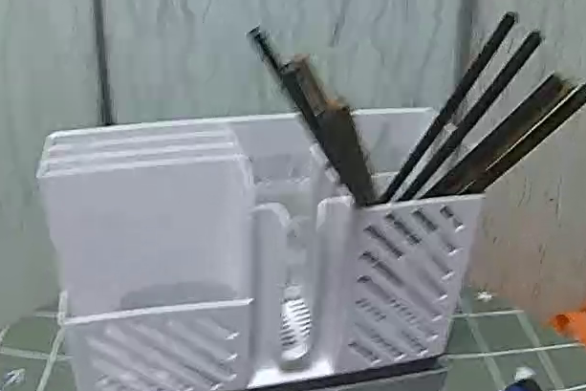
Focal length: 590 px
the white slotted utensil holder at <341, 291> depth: 12.9 in
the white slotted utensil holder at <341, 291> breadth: 6.5 in
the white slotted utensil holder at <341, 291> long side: 9.3 in
